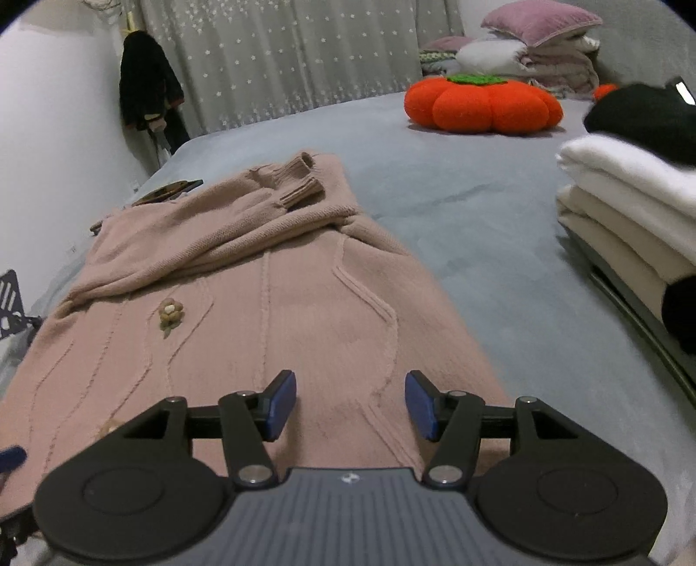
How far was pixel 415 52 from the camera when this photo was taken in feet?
6.382

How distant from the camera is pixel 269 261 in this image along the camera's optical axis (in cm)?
29.5

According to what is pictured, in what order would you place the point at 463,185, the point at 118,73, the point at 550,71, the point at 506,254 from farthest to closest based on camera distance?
the point at 118,73 > the point at 550,71 > the point at 463,185 > the point at 506,254

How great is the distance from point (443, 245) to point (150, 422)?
0.259m

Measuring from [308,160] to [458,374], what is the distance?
0.316m

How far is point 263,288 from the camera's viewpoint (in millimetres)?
262

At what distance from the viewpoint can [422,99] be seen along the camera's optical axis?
58.3 cm

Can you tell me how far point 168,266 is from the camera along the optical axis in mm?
294

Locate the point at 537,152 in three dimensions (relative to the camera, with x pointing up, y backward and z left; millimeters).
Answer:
(251, -434, -318)

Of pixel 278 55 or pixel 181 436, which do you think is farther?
pixel 278 55

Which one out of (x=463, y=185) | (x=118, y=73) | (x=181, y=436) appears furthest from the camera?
(x=118, y=73)

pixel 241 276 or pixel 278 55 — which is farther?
pixel 278 55

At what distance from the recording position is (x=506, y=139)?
50.1 centimetres

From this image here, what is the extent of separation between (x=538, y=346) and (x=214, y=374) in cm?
21.3

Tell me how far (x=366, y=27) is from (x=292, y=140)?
75.98 inches

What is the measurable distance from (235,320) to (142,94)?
227.0cm

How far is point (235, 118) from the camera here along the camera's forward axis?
80.74 inches

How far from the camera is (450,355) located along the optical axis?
0.560ft

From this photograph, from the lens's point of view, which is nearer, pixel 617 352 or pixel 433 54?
pixel 617 352

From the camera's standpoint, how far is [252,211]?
0.312 metres

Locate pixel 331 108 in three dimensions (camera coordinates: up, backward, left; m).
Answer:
(0.824, -1.209, 0.072)

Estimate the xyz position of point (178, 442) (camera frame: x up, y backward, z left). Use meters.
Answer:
(-0.033, -0.063, 0.040)

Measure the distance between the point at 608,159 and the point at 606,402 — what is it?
14.9 cm
